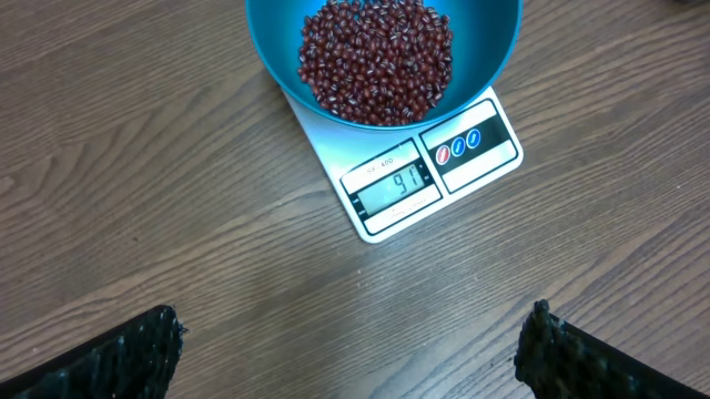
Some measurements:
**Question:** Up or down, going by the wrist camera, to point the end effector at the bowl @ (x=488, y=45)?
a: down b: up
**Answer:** b

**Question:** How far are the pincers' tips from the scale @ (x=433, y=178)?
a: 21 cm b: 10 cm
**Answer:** a

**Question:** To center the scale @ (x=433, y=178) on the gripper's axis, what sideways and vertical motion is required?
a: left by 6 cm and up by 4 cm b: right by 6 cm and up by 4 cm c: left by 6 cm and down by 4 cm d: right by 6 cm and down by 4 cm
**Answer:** d

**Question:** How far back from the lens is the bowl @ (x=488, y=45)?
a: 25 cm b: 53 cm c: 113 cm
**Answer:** a

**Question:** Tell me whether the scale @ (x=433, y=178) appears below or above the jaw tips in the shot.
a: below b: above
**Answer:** b

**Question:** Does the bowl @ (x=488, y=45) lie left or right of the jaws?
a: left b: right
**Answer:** b

